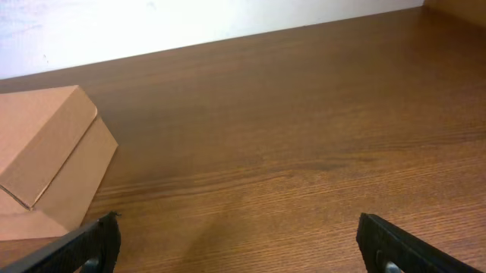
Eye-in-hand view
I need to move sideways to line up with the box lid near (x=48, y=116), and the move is 18.9 cm to the left.
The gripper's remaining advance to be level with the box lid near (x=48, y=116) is 15.1 cm.
